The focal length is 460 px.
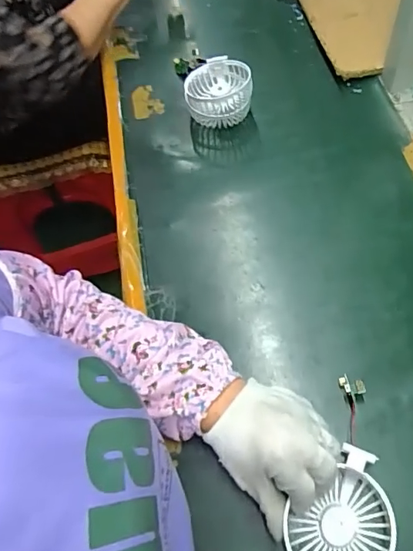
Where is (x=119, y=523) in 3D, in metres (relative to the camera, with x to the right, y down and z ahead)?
(-0.044, 0.134, 0.278)

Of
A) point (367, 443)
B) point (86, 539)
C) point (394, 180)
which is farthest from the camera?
point (394, 180)

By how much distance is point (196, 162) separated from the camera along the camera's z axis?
2.025 ft

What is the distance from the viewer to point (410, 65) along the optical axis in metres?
0.565

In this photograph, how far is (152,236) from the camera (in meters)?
0.561

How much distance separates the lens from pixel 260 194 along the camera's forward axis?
22.18 inches

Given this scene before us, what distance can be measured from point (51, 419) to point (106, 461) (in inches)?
1.64

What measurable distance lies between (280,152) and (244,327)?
0.245 m

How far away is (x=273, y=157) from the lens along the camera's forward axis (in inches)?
23.18

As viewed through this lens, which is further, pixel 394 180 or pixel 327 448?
pixel 394 180

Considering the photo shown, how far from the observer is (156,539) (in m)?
0.295

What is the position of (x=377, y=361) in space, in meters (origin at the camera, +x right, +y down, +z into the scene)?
(0.175, 0.086, 0.450)

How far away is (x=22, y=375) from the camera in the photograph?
0.889 feet

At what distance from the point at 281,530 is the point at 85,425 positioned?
0.692ft

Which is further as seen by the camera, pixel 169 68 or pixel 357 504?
pixel 169 68

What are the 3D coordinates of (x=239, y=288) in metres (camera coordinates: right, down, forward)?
(0.041, 0.012, 0.516)

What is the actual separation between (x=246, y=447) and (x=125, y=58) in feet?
1.901

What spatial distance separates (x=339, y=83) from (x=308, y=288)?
33.0 centimetres

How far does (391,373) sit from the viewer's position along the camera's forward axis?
0.446m

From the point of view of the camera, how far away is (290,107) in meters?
0.619

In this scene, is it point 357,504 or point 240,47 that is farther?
point 240,47

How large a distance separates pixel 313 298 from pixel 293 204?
13.1 cm

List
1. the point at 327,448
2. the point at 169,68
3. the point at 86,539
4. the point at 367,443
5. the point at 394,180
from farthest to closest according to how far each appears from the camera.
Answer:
the point at 169,68
the point at 394,180
the point at 367,443
the point at 327,448
the point at 86,539
